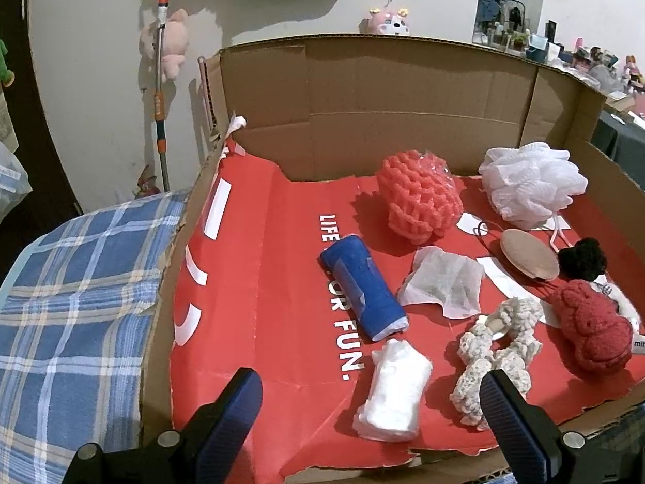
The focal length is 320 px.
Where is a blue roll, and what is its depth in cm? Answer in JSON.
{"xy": [375, 306], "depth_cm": 18.0}
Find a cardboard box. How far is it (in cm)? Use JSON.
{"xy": [326, 105], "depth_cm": 23.2}
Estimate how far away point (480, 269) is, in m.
0.200
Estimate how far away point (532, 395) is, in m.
0.159
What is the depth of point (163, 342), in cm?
10.6
